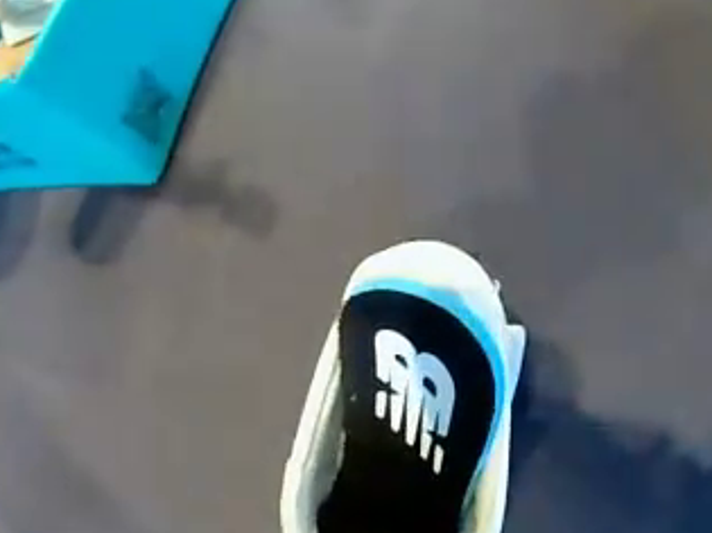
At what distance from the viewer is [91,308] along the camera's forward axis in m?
0.298

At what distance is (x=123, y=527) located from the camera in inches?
10.06

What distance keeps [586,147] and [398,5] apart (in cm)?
16.4

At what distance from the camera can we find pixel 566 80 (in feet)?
0.888

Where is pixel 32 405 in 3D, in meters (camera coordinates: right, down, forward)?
(-0.250, 0.092, 0.293)

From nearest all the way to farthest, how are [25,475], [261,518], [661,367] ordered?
[661,367], [261,518], [25,475]

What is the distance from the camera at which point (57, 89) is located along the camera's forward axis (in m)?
0.200

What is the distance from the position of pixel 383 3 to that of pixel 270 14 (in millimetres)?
85

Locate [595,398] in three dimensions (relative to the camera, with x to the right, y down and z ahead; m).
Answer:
(0.128, 0.065, 0.223)

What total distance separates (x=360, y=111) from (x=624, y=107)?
168 mm

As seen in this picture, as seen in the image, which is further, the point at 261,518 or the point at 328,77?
the point at 328,77

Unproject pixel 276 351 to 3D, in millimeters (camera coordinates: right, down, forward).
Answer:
(-45, 47, 263)

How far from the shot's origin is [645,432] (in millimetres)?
213

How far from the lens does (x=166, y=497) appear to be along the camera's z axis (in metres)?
0.255

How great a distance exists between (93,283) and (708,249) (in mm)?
401

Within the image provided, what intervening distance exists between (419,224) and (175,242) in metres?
0.154

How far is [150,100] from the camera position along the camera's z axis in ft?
0.907

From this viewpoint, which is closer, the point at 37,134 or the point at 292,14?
the point at 37,134

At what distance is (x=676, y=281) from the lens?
22.9 cm

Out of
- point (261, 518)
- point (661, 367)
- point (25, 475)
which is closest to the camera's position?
point (661, 367)

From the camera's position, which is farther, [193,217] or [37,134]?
[193,217]

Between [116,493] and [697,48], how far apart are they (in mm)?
521

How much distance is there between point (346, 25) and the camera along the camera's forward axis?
0.310 metres
